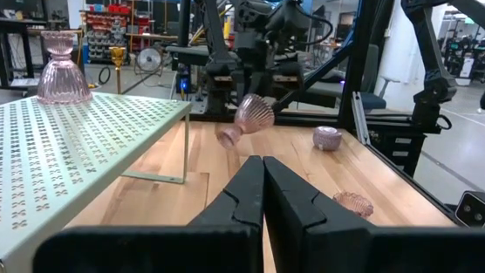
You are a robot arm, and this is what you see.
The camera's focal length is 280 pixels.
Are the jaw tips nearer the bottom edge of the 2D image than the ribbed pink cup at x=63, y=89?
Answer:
yes
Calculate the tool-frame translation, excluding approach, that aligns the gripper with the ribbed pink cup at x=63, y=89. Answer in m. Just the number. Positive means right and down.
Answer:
[-0.213, 0.024]
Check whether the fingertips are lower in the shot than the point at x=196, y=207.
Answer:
no
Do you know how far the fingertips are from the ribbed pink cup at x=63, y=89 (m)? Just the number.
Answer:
0.308
